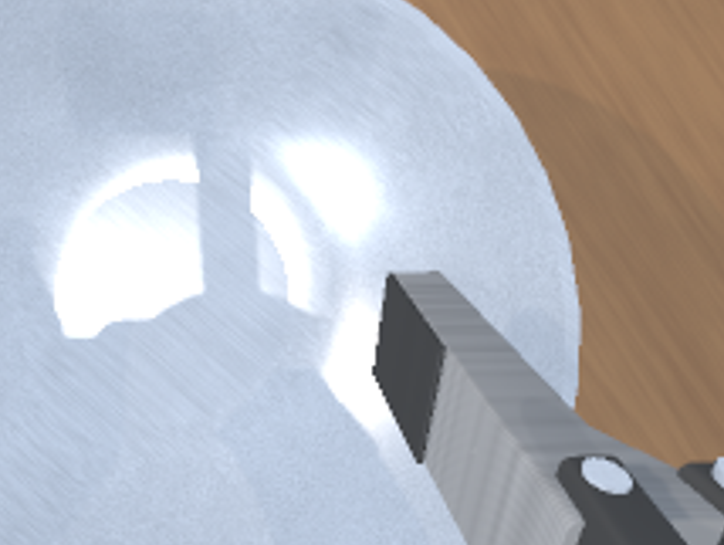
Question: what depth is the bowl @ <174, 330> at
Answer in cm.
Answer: Looking through the camera, the bowl @ <174, 330> is about 16.9 cm away.

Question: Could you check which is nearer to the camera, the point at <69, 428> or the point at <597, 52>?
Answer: Comparing the point at <69, 428> with the point at <597, 52>, the nearer to the camera is the point at <69, 428>.

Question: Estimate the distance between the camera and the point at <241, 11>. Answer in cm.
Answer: In this image, the depth of the point at <241, 11> is roughly 13.9 cm.

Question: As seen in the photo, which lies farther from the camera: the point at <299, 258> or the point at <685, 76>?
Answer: Of the point at <299, 258> and the point at <685, 76>, the one sitting further away is the point at <685, 76>.

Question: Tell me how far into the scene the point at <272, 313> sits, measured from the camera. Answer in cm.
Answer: Measured from the camera, the point at <272, 313> is 17.8 cm away.

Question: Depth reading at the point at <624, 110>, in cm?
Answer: The range from the camera to the point at <624, 110> is 21.5 cm.

